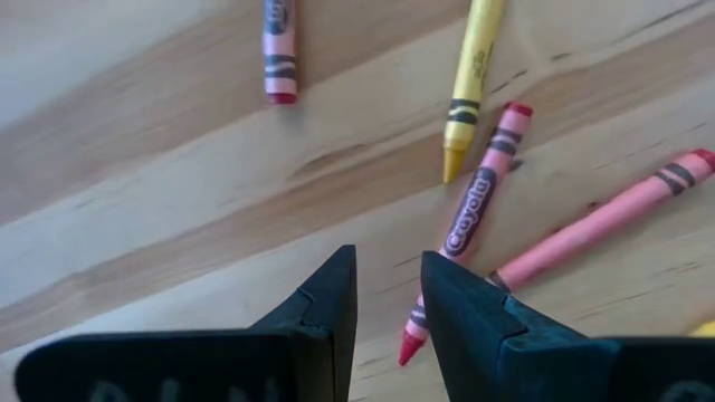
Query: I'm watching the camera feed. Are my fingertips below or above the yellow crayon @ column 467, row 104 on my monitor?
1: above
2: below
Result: 2
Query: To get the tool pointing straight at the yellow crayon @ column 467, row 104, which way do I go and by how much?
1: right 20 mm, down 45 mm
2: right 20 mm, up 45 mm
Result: 2
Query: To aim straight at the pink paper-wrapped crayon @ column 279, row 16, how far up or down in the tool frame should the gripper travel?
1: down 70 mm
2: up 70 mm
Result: 2
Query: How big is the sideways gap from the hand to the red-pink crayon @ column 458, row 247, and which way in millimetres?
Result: right 19 mm
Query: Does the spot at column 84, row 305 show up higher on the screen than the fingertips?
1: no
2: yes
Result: 1
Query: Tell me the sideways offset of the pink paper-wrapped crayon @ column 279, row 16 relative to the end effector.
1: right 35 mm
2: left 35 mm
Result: 2
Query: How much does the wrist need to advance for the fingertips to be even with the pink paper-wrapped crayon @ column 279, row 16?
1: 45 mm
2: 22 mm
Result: 2
